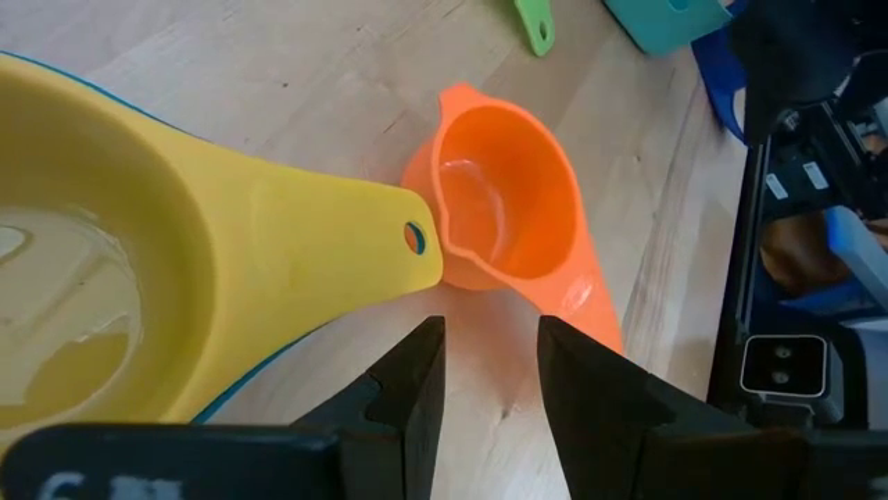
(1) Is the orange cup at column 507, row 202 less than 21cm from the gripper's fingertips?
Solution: Yes.
